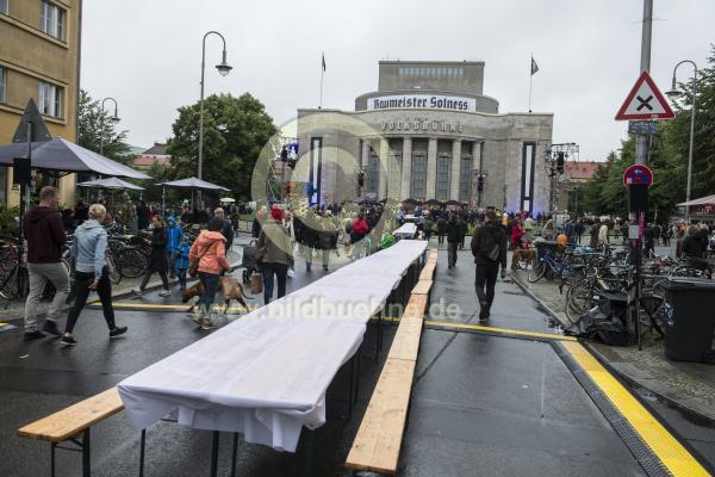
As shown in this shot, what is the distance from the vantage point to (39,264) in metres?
7.48

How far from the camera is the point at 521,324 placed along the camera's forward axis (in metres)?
10.0

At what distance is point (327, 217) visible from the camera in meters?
19.5

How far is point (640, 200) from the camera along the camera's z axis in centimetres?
848

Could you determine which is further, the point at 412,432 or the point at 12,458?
the point at 412,432

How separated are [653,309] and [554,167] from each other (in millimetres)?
25096

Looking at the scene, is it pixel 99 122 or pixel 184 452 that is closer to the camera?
pixel 184 452

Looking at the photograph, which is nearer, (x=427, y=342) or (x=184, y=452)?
(x=184, y=452)

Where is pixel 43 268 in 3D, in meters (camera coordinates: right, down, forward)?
(-4.10, 0.40, 7.50)

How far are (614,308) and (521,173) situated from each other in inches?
2895

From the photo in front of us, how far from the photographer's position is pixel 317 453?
4.41 meters

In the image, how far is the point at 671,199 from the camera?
4472cm

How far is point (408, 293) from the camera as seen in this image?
41.4 ft

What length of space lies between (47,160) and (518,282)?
12385 mm

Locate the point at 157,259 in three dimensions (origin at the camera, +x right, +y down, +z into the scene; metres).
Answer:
(-4.07, 0.43, 11.72)

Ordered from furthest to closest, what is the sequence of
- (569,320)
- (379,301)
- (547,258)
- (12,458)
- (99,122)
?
(99,122)
(547,258)
(569,320)
(379,301)
(12,458)

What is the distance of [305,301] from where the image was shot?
19.4ft

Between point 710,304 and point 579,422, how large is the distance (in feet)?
11.1

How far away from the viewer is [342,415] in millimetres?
5191

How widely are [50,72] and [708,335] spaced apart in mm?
25892

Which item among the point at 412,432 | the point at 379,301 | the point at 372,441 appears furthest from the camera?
the point at 379,301

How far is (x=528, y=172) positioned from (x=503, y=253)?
71034mm

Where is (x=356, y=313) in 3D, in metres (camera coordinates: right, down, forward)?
(-0.01, 0.71, 5.46)
